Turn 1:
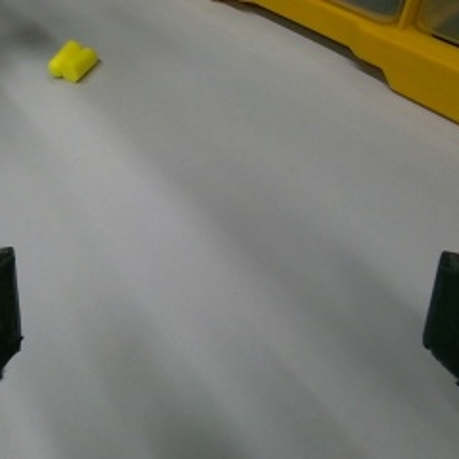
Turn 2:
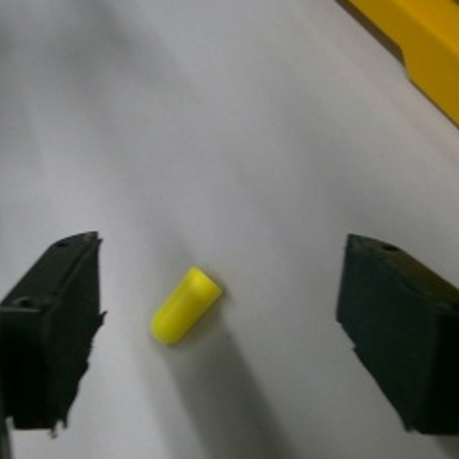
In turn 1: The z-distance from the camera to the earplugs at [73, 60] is 24 cm.
